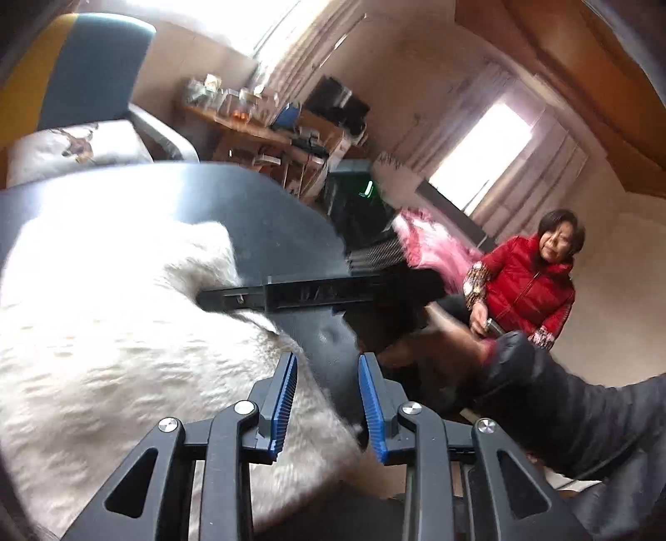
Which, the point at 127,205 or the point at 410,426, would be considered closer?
the point at 410,426

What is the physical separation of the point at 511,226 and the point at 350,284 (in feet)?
10.025

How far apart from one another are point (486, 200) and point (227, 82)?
8.811 feet

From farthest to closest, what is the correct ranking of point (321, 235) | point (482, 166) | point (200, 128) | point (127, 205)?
point (482, 166)
point (200, 128)
point (321, 235)
point (127, 205)

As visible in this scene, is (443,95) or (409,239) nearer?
(409,239)

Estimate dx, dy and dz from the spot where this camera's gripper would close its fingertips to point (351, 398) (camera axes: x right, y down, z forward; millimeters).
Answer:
(26, 91, 145)

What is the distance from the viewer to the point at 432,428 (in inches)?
2.61

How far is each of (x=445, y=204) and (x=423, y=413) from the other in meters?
2.813

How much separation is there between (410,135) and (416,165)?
0.355 meters

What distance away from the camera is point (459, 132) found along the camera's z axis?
2127mm

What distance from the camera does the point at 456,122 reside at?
82.39 inches

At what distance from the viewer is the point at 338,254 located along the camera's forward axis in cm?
54.1

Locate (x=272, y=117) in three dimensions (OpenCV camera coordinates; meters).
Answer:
(-0.348, -1.067, 1.309)

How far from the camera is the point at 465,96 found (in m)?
1.913

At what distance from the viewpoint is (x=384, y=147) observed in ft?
7.893

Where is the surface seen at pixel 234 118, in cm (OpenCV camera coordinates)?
(-47.1, -84.8, 100.8)

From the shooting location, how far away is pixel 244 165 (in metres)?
1.111

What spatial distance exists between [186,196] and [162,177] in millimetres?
79

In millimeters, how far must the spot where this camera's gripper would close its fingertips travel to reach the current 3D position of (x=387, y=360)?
79

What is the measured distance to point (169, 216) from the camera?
31.0 centimetres

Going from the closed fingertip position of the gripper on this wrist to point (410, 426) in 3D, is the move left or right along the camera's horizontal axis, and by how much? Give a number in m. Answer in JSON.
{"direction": "right", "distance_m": 0.027}

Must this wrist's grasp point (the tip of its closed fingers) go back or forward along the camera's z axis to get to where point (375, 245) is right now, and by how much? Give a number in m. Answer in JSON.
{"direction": "forward", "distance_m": 0.034}

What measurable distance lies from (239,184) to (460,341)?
1.754 ft

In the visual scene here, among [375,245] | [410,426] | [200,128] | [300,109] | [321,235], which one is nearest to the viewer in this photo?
[410,426]

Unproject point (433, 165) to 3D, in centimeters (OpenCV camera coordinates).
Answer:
(112.4, -132.8, 236.8)

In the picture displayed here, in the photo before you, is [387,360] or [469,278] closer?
[387,360]

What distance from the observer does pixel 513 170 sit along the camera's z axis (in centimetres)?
207.2
